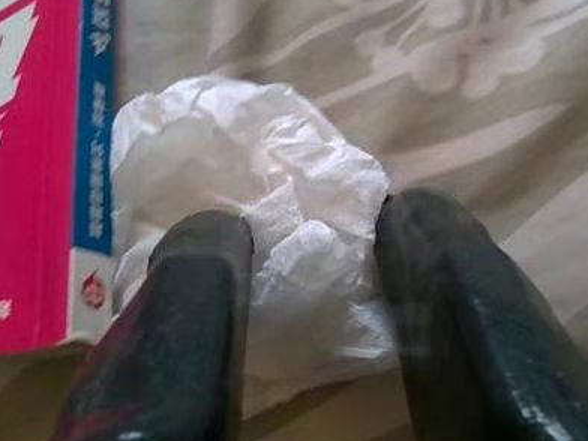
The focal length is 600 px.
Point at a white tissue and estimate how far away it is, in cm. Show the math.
Position in the image: (242, 146)
Endpoints: (246, 83), (257, 410)
Apparent size = sqrt((257 - 246)**2 + (410 - 83)**2) = 327 px
True size ~ 6.3 cm
Depth = focal length * true size / apparent size = 600 * 6.3 / 327 = 11.6 cm
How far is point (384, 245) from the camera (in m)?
0.10
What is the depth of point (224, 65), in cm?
11.7
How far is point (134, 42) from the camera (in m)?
0.12
